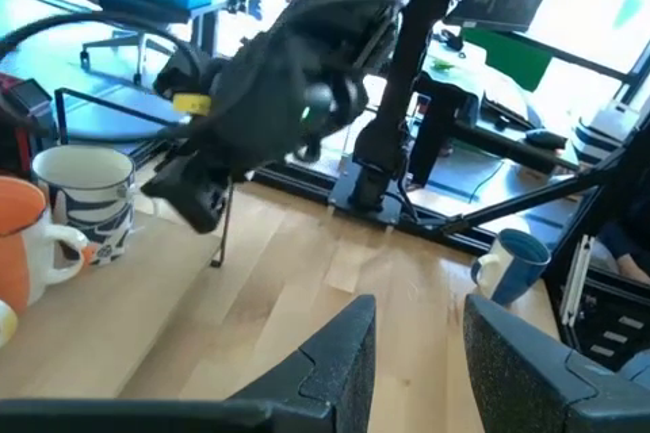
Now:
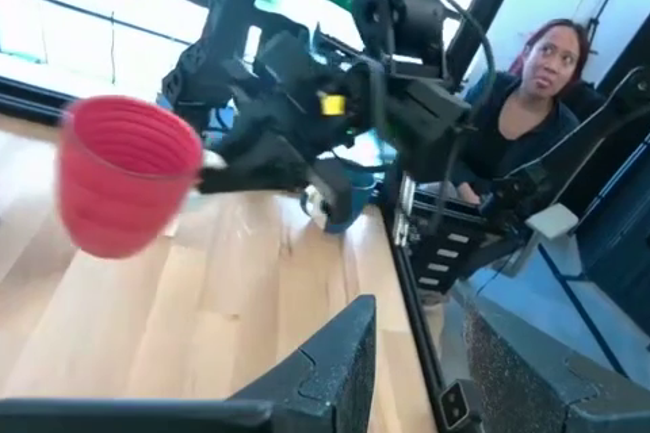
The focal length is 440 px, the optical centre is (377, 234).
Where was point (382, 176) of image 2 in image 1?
[553, 250]
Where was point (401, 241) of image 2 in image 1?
[569, 320]
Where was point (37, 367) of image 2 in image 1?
hidden
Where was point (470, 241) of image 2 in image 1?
[645, 327]
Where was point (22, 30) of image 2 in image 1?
hidden
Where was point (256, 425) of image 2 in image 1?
on the gripper
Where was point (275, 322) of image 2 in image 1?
[444, 393]
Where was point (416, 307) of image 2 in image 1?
hidden
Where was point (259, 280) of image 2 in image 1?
[428, 346]
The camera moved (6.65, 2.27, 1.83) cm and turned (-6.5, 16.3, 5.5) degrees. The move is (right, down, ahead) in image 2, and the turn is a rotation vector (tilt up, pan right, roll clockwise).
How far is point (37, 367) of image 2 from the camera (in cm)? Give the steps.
Match in image 1: hidden, so can't triangulate
Depth by eye ≈ 39.1 cm
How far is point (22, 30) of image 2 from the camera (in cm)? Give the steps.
Match in image 1: hidden, so can't triangulate
Depth by eye ≈ 208.6 cm
